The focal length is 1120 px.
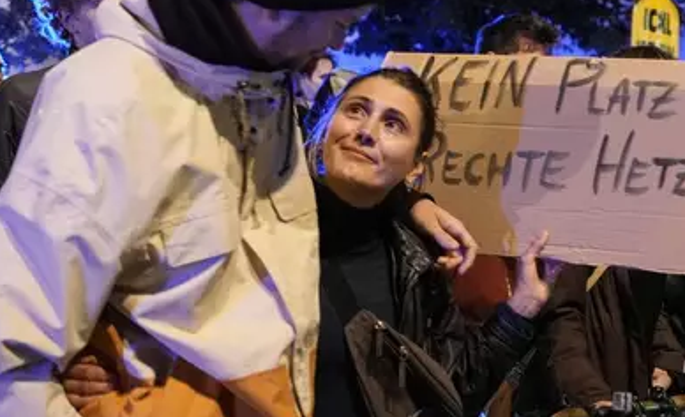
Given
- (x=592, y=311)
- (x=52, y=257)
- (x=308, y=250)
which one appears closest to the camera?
(x=52, y=257)

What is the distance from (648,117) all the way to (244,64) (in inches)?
68.8

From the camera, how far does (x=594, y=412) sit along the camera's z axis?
3790 millimetres

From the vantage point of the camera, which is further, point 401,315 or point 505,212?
point 505,212

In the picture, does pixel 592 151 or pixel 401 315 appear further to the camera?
pixel 592 151

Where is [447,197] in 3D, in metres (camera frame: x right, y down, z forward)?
(0.31, -0.03, 3.39)

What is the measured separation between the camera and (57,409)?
1.72m

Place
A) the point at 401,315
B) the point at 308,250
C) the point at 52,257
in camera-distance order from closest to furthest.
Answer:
the point at 52,257 < the point at 308,250 < the point at 401,315

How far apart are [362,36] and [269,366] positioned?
38.0ft

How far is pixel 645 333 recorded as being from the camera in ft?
14.1

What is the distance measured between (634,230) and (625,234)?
0.03 m

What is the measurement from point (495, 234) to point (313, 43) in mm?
1519

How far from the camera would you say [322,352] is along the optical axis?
8.15 ft

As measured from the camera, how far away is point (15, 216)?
1678 millimetres

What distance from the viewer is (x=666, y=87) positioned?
3.29 metres

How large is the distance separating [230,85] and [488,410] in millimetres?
2132

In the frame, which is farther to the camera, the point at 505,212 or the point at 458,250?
the point at 505,212

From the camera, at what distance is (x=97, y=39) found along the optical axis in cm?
190

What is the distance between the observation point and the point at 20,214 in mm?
1669

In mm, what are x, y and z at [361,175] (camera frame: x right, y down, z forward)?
(43, -76, 2653)

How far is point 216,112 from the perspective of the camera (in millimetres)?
1894

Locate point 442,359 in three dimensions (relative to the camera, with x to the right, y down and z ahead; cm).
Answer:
(25, 37, 278)

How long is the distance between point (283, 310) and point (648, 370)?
2801mm
